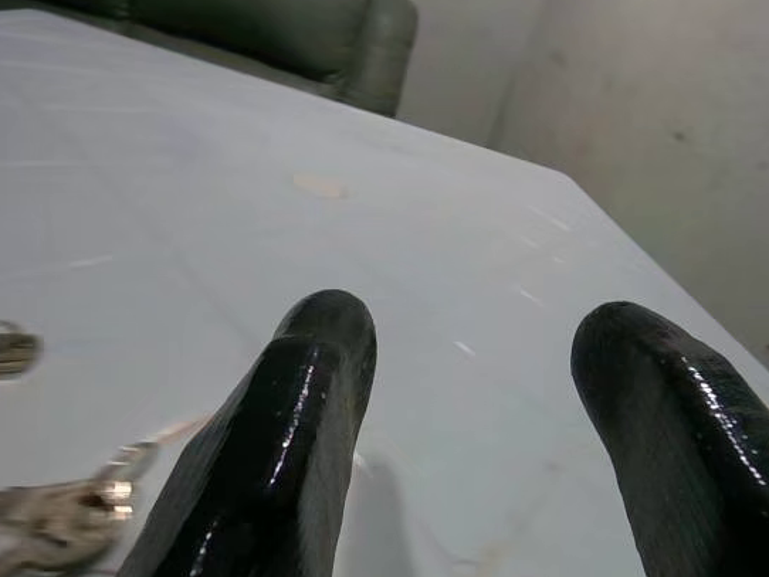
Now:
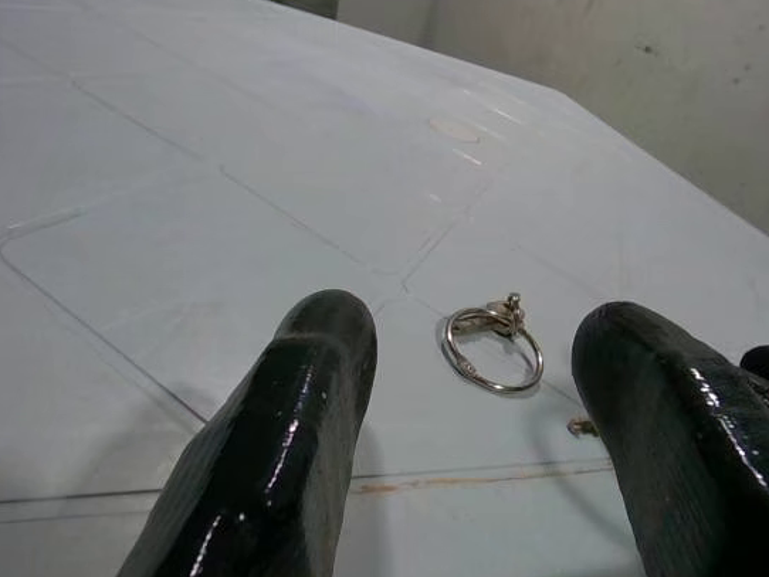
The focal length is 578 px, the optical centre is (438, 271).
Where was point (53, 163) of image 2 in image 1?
out of view
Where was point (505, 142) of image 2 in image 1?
[398, 199]
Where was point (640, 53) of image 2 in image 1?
[672, 140]
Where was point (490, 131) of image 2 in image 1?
[391, 188]
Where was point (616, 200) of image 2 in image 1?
[491, 263]
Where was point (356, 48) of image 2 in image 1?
[316, 115]
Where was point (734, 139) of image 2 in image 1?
[759, 229]
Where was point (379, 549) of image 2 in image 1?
out of view
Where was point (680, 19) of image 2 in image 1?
[710, 102]
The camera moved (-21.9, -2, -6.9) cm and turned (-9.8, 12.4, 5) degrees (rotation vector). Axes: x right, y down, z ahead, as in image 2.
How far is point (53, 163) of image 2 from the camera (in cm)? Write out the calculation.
Match in image 1: out of view, so can't triangulate
Depth by eye ≈ 23.4 cm
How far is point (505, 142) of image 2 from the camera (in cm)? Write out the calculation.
Match in image 1: (398, 199)
Lens distortion: small
Without the rotation = (398, 199) rotated by (9.8, -12.4, -5) degrees = (253, 100)
Parallax in x = 253 - 505 = -252 px
Pixels from centre = 253 - 438 = -185 px
Depth = (focal length · move right - pixels from centre · move ahead) / parallax = (578 · (-21.9) - (-185) · (-6.9)) / (-252) = (-12658.2 - 1276.5) / (-252) = -13934.7 / (-252) = 55.3 cm
